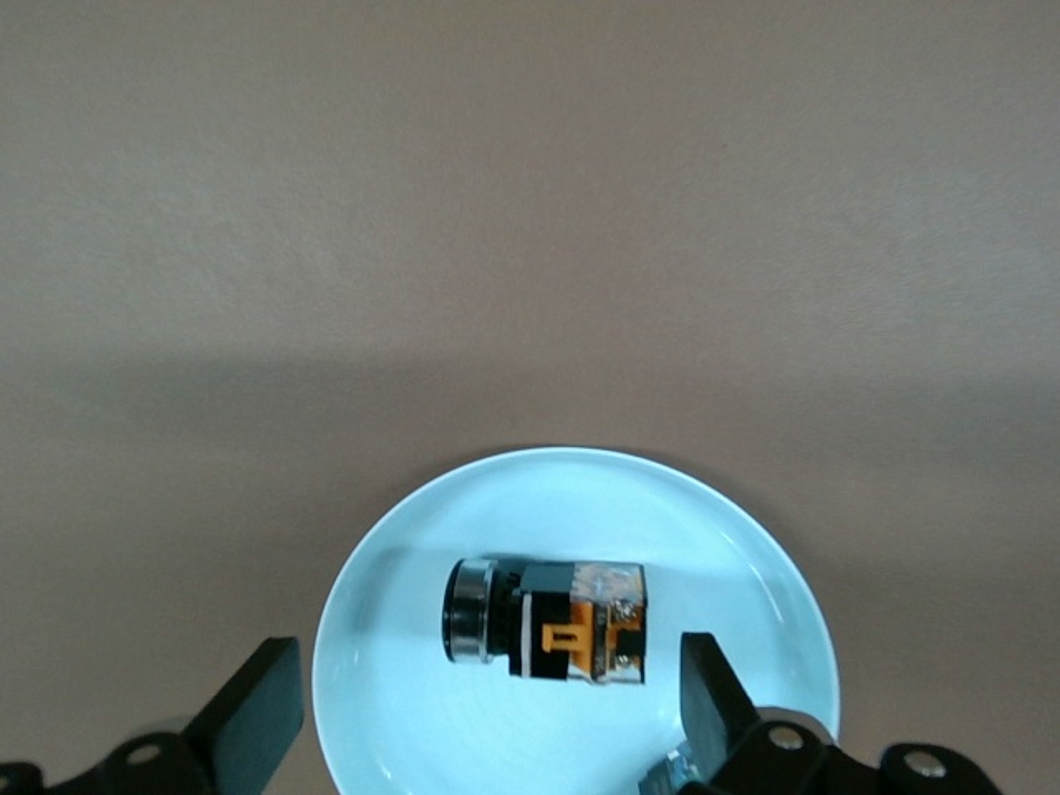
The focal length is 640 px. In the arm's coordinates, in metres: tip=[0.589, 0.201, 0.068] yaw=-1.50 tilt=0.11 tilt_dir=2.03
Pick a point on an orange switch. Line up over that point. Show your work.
Orange switch: pixel (547, 616)
Going straight down, the gripper lands at: (520, 570)
Gap right in the picture ~ 0.010 m
Gap up in the picture ~ -0.011 m
Picture right, in the arm's axes = (cos(yaw), sin(yaw)) = (cos(-1.50), sin(-1.50)) = (0.071, -0.997)
Picture up, in the arm's axes = (-sin(yaw), cos(yaw)) = (0.997, 0.071)
Move = gap right * picture right + gap up * picture up = 0.010 * (0.071, -0.997) + (-0.011) * (0.997, 0.071) = (-0.010, -0.011) m
Goal = tip + move = (0.589, 0.201) + (-0.010, -0.011) = (0.579, 0.190) m
Distance to move = sqrt((-0.010)**2 + (-0.011)**2) = 0.015 m
Lined up before the move (within 0.02 m)? 0.015 < 0.02, so yes
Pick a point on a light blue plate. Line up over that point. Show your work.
Light blue plate: pixel (373, 638)
Going straight down, the gripper lands at: (520, 570)
Gap right in the picture ~ -0.059 m
Gap up in the picture ~ -0.036 m
Picture right, in the arm's axes = (cos(yaw), sin(yaw)) = (cos(-1.50), sin(-1.50)) = (0.071, -0.997)
Picture up, in the arm's axes = (-sin(yaw), cos(yaw)) = (0.997, 0.071)
Move = gap right * picture right + gap up * picture up = -0.059 * (0.071, -0.997) + (-0.036) * (0.997, 0.071) = (-0.040, 0.056) m
Goal = tip + move = (0.589, 0.201) + (-0.040, 0.056) = (0.549, 0.257) m
Distance to move = sqrt((-0.040)**2 + 0.056**2) = 0.069 m
Lined up before the move (within 0.02 m)? 0.069 >= 0.02, so no
